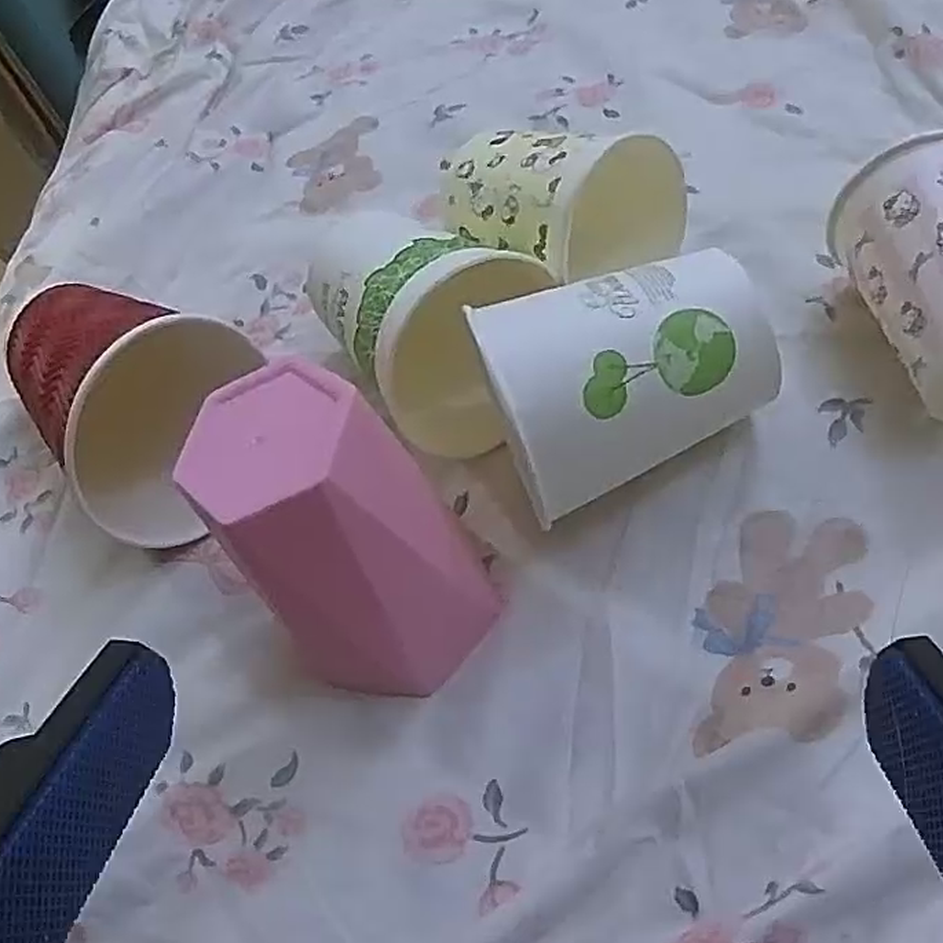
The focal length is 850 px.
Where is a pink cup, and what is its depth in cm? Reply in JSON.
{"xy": [311, 493], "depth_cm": 18.9}
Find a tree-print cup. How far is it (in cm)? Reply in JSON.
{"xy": [617, 369], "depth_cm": 22.8}
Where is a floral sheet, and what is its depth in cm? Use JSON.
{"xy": [555, 935], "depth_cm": 19.0}
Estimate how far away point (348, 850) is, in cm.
22.1
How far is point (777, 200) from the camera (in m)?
0.324
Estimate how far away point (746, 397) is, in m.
0.243
